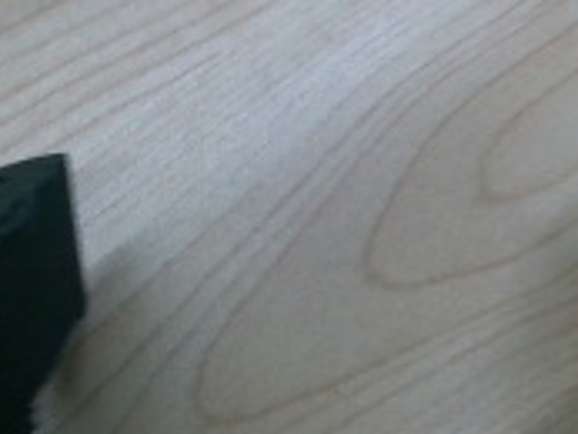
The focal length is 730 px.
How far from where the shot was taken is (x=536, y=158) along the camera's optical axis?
0.12m

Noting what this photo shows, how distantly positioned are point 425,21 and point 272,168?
0.04 m

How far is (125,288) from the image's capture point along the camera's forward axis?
116 mm

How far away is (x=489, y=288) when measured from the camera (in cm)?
11.5

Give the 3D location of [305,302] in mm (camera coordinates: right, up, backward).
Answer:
(3, -13, -114)

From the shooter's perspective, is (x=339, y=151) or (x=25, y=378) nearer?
(x=25, y=378)

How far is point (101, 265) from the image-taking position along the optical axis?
0.12 m

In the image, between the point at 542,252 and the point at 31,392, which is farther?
the point at 542,252

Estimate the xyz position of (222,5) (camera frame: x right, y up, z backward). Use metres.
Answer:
(-0.012, 0.038, -0.130)

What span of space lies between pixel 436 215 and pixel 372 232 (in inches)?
0.43

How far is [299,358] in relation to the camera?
11.2 centimetres

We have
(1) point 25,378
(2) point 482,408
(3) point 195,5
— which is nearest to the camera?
(1) point 25,378

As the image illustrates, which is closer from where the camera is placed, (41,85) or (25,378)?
(25,378)

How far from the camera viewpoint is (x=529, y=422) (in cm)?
10.9

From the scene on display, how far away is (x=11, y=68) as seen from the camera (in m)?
0.13

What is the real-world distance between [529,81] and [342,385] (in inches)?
2.43

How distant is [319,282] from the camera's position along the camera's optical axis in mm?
115

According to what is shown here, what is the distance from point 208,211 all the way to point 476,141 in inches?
1.83

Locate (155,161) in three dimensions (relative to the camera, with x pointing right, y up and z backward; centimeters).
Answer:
(-2.2, 0.9, -12.2)

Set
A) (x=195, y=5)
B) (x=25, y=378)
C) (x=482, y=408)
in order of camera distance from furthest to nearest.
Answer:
1. (x=195, y=5)
2. (x=482, y=408)
3. (x=25, y=378)

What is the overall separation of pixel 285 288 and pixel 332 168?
0.02 metres

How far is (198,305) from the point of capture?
0.12m

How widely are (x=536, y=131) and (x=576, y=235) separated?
1.9 cm
